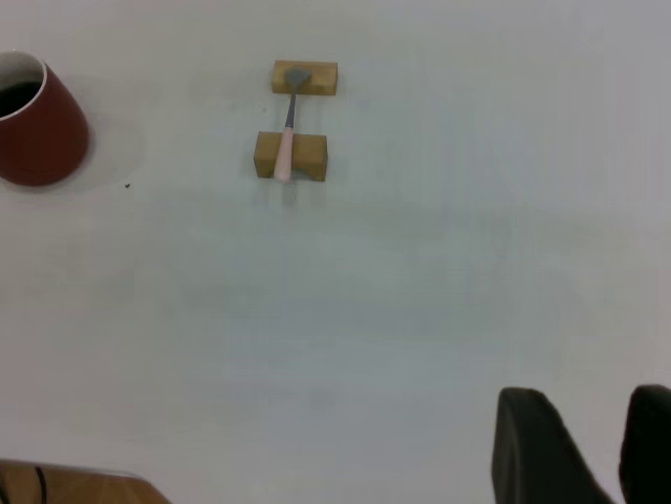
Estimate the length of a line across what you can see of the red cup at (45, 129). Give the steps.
Physical size ~ 10.6 cm
Edge pixels: (45, 62), (45, 186)
Size in the image = 186 - 62 = 124 px
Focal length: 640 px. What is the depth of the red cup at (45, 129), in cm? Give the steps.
Depth = focal length * physical size / size in the image = 640 * 10.6 / 124 = 54.7 cm
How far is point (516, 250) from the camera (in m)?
0.528
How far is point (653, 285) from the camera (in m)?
0.511
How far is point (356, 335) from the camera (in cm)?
49.3
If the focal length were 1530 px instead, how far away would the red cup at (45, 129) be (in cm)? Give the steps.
Depth = focal length * physical size / size in the image = 1530 * 10.6 / 124 = 130.8 cm
